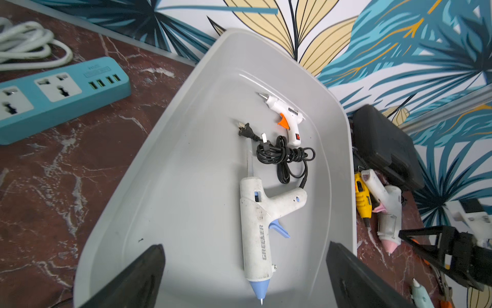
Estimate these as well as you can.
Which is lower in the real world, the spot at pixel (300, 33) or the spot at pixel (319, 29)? the spot at pixel (300, 33)
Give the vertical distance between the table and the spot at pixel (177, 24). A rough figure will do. 45 mm
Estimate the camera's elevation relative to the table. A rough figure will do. 287 mm
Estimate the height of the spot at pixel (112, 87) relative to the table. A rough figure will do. 29 mm
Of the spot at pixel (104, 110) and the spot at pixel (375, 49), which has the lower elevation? the spot at pixel (104, 110)
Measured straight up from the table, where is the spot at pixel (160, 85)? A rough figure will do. 0 mm
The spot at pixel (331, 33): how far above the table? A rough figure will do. 156 mm
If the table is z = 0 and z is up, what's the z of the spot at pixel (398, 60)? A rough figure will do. 184 mm
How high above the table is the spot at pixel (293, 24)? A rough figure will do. 136 mm
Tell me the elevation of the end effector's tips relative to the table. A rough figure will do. 191 mm
